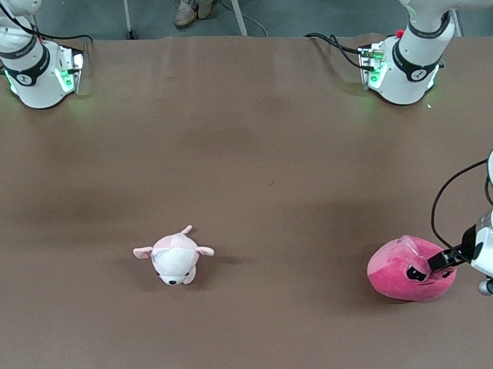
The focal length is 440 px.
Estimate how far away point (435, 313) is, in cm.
106.2
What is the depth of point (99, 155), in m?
1.237
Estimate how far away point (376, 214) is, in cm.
115.4
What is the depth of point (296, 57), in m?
1.340
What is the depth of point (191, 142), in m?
1.239
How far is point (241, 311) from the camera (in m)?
1.071
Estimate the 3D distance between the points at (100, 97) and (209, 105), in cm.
32.4
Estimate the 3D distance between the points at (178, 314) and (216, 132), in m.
0.525
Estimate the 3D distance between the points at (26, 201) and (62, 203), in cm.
9.8
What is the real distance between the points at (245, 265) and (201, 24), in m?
1.850
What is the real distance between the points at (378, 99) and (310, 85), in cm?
20.3
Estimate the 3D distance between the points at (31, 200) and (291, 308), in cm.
74.5
